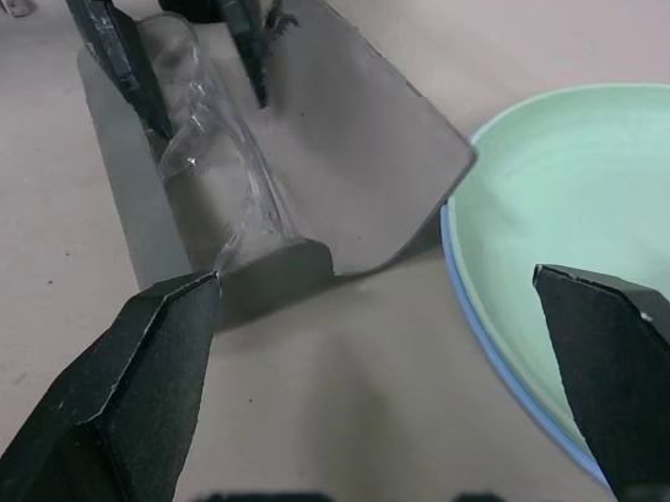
depth at the light blue plate at (492, 339)	13 cm
depth excess of point (442, 55) over point (90, 265)	10 cm
3D dist the light blue plate at (492, 339) to point (203, 109)	14 cm
distance camera to point (117, 386)	6 cm
